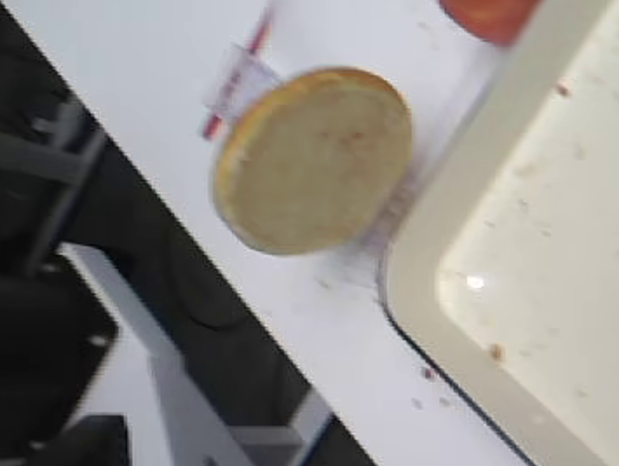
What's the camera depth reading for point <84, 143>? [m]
1.928
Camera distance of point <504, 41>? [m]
0.317
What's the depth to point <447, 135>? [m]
0.349
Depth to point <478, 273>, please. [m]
0.322
